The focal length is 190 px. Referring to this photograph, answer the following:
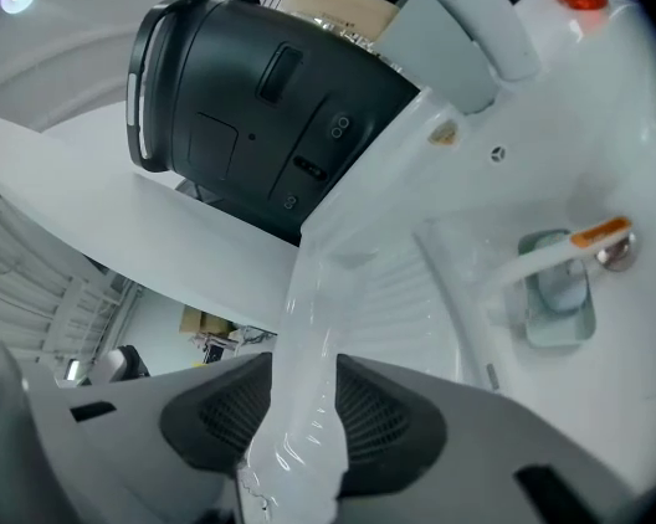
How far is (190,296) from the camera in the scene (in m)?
0.379

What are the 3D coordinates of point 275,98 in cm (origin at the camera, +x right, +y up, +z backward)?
(-9.4, 32.5, -29.3)

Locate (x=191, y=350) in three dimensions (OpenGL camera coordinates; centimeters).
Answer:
(-249.9, -167.6, -273.4)

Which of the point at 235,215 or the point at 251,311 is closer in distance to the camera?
the point at 251,311

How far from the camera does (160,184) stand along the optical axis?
1.235 ft

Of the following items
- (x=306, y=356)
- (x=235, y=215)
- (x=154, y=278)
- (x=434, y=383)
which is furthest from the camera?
(x=235, y=215)

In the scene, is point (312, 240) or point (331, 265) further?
point (312, 240)

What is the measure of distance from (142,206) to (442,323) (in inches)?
24.49

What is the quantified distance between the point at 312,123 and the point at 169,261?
0.432m

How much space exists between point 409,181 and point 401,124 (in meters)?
0.090

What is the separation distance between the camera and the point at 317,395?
20.1 centimetres

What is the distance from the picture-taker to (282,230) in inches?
22.56

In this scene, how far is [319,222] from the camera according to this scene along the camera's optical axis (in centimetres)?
35.7

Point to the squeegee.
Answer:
[300, 461]

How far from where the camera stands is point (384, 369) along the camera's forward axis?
0.085 meters

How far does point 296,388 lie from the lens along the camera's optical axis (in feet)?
0.726

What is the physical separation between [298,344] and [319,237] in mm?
190

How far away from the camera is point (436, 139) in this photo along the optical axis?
0.587 feet
